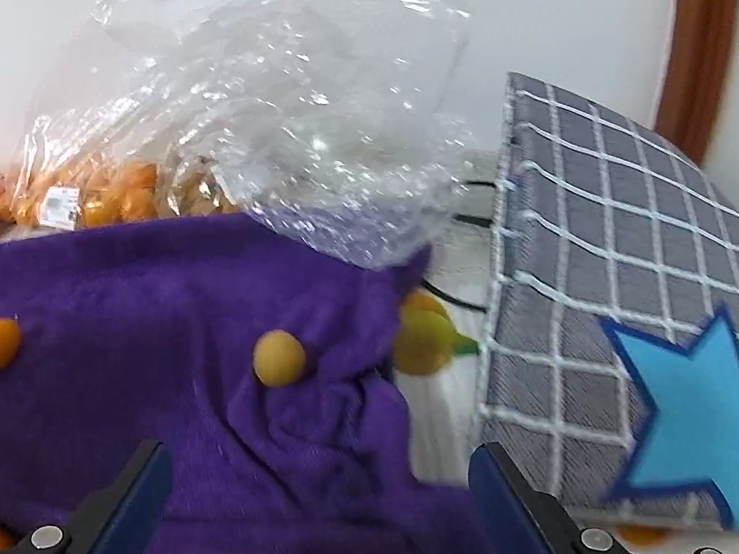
If a hand at the photo's centre reaches for the grey checked cushion at pixel <609, 221>, does it go left or right? right
Measuring x from the photo's centre, increasing to the right, is the grey checked cushion at pixel <609, 221>'s horizontal error positive or negative? positive
